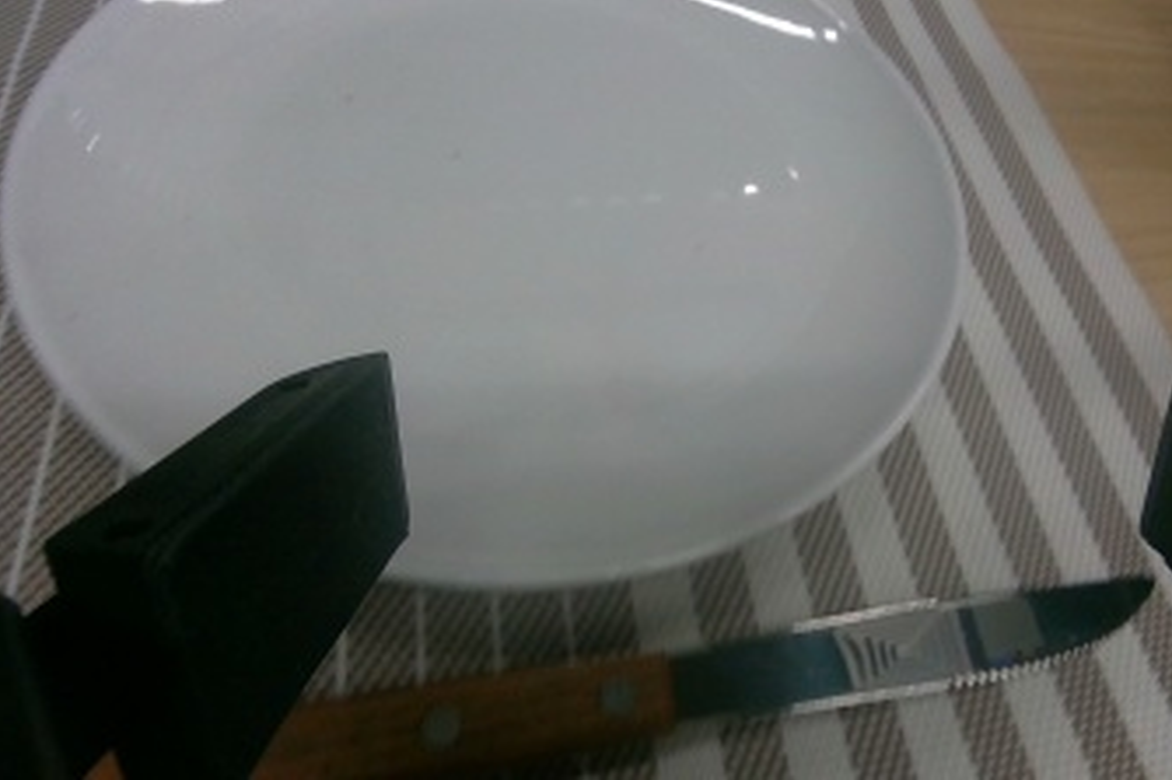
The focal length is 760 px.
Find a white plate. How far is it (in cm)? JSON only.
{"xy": [551, 166], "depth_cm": 19.0}
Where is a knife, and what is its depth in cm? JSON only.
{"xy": [498, 718], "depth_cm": 11.8}
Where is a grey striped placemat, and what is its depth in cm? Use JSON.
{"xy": [995, 505], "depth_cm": 16.6}
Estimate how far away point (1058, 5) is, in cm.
27.9
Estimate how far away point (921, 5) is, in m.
0.262
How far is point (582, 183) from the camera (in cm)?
18.8
